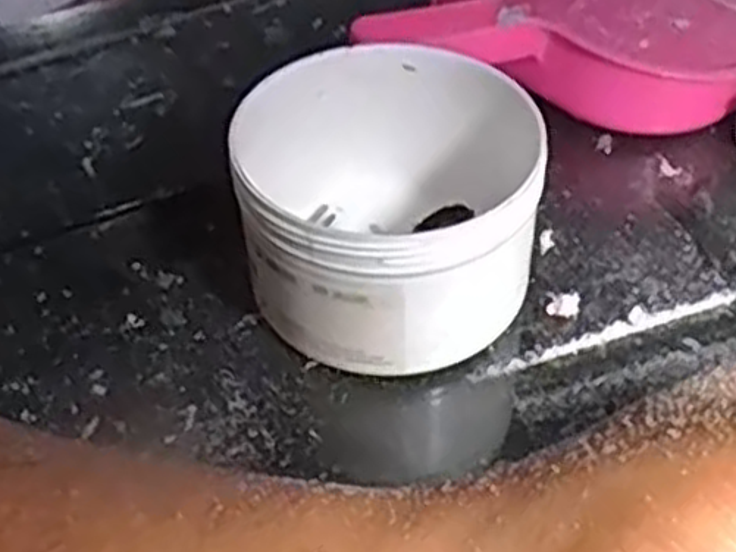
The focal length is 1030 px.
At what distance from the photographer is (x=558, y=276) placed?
1.107 ft

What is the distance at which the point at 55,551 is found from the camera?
0.600 feet

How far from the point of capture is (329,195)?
1.176 feet

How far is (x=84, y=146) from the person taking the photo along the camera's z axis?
15.36 inches

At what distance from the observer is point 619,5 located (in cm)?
44.8

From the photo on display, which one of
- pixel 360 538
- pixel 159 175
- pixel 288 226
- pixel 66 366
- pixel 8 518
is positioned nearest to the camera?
pixel 360 538

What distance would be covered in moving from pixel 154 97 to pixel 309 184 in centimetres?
9.4

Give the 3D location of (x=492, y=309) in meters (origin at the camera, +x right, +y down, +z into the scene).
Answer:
(0.038, 0.010, 0.310)

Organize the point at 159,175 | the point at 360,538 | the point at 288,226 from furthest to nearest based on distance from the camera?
the point at 159,175 > the point at 288,226 > the point at 360,538

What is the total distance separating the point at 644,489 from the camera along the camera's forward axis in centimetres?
14.9

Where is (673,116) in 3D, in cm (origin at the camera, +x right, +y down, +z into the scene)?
(11.8, -6.1, 39.1)

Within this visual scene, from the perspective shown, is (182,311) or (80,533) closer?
(80,533)

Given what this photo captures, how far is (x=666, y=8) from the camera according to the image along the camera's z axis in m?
0.443

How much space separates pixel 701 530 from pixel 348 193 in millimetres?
234

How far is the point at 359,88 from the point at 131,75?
0.128m

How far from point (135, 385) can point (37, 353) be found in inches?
1.36

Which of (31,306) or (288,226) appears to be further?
(31,306)

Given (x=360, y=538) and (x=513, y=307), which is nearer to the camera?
(x=360, y=538)

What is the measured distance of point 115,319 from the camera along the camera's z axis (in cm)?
33.0

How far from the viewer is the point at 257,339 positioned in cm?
32.2

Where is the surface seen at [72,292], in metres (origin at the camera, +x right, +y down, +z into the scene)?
(-0.096, 0.006, 0.341)

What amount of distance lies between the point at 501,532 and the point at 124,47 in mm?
329

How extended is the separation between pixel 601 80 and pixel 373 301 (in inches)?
6.48
